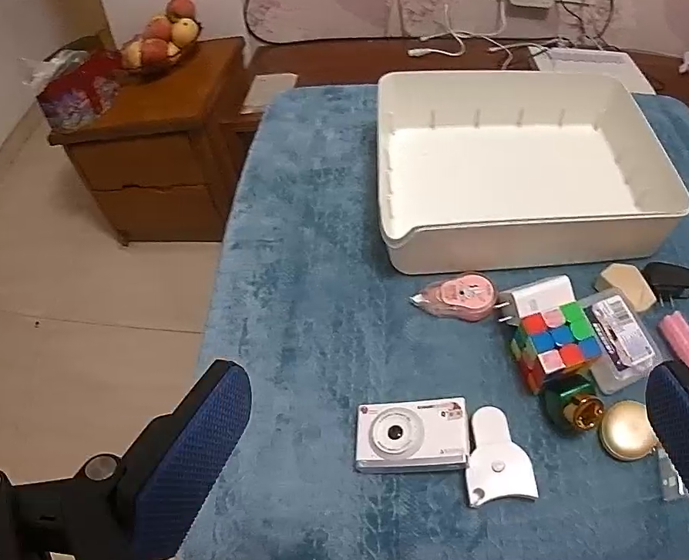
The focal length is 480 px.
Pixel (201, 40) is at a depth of 46.3 in.
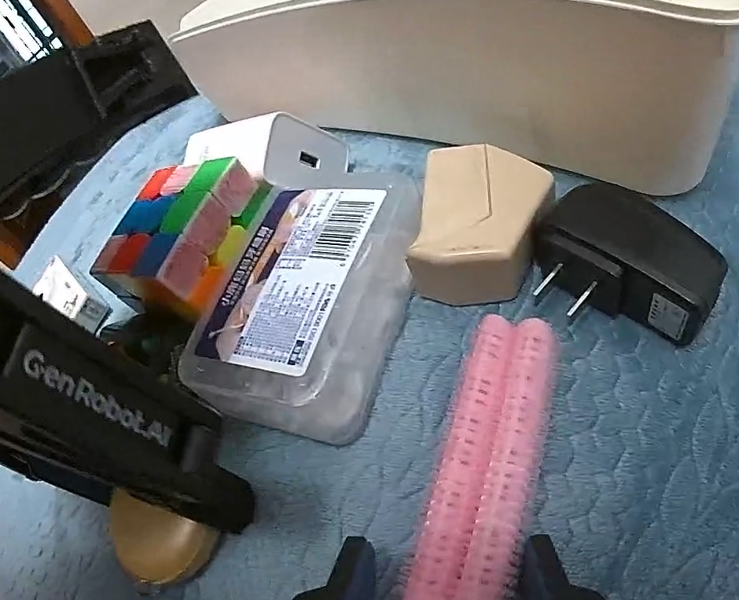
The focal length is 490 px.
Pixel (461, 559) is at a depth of 4.2 in.
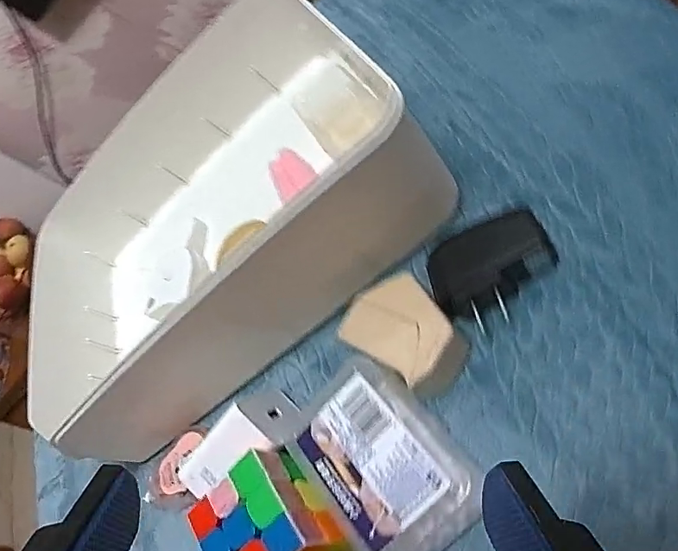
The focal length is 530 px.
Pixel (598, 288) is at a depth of 8.8 in.
